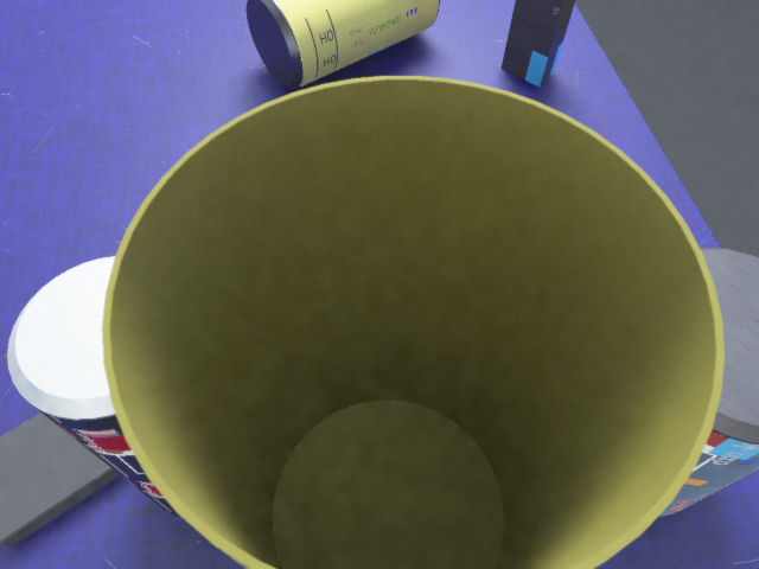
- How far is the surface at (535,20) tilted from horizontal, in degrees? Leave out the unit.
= 90
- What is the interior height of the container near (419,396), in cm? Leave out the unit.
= 18.9
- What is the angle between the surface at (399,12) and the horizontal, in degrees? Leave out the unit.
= 77
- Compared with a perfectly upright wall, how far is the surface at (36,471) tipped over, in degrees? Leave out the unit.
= 90
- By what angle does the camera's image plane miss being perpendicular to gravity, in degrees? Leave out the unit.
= 33
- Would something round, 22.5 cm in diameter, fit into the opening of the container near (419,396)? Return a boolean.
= false
